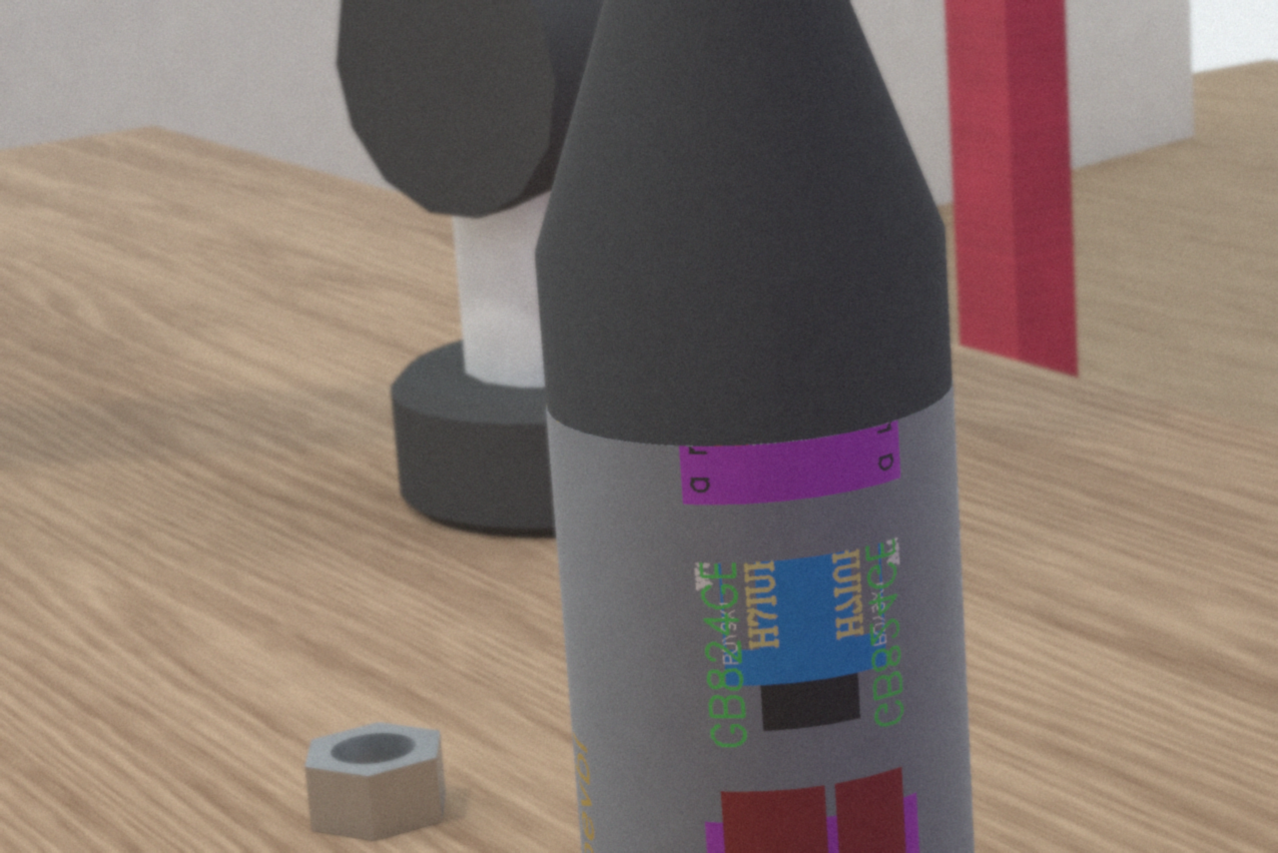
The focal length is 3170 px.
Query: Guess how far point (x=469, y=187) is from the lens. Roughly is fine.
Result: Roughly 78cm from the viewpoint.
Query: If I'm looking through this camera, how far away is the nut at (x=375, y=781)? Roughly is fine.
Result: About 61cm.
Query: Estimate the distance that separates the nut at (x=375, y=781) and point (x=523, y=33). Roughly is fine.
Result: They're about 22cm apart.
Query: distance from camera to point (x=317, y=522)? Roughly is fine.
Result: Its depth is about 82cm.
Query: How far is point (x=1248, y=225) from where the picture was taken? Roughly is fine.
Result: It's roughly 514cm from the lens.
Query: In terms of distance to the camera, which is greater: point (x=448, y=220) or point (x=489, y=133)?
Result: It's point (x=448, y=220).
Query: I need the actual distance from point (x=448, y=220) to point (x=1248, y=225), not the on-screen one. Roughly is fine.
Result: Approximately 409cm.
